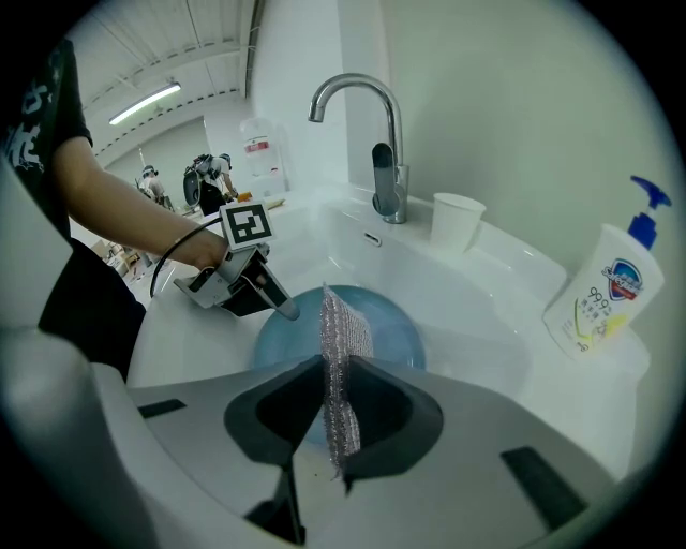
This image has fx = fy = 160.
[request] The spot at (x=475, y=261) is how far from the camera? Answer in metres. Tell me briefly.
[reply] The spot at (x=475, y=261) is at a depth of 0.193 meters.
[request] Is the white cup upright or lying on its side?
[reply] The white cup is standing upright.
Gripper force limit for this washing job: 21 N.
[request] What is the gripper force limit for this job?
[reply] 21 N.
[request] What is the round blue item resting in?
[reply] The white sink.
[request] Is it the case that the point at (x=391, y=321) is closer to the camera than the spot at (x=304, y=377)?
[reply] nope
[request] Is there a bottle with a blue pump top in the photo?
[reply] Yes, on the right.
